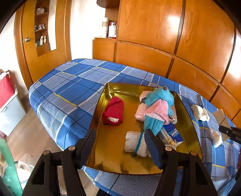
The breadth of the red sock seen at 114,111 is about 0.051 metres.
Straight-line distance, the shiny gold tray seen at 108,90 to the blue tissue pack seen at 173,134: 0.257 metres.
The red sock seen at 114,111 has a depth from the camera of 0.245 metres.
